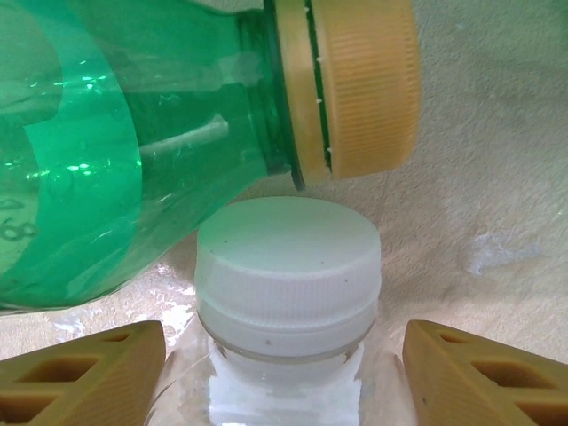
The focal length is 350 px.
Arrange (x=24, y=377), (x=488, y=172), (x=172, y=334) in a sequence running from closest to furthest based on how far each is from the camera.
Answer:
(x=24, y=377)
(x=488, y=172)
(x=172, y=334)

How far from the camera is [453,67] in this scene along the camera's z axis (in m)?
0.082

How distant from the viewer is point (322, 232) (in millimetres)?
78

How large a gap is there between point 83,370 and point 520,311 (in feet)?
0.386

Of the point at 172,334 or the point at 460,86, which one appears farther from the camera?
the point at 172,334

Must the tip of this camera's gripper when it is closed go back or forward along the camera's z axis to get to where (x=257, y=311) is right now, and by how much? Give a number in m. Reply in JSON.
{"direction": "back", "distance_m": 0.026}

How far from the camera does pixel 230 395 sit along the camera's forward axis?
2.99 inches

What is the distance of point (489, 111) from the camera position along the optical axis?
0.277ft

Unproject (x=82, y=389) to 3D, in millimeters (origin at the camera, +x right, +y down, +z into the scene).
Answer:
(-35, 31, 60)

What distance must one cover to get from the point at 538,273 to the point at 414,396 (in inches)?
1.99

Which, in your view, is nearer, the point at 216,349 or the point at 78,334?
the point at 216,349

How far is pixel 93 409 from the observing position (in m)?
0.062

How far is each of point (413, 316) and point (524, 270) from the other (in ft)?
0.112

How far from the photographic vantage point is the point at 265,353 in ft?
0.231

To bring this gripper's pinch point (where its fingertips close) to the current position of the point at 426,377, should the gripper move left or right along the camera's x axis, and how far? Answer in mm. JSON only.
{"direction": "right", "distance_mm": 33}

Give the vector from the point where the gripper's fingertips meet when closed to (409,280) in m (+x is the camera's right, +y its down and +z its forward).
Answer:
(0.037, -0.013, 0.009)

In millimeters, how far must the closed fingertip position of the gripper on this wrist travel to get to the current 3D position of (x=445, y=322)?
52

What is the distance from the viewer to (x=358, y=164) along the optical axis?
0.055m

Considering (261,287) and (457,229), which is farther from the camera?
(457,229)

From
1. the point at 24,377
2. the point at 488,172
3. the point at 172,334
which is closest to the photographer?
the point at 24,377

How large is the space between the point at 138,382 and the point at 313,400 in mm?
40

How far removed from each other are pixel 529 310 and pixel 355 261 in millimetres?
71

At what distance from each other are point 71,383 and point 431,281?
0.092 metres

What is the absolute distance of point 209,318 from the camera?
0.074 metres

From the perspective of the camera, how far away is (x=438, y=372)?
2.94 inches

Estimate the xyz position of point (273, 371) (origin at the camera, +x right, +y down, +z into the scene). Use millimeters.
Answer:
(-2, 34, 74)

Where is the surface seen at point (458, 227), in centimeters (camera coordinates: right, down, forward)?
(4.9, 0.5, 9.6)
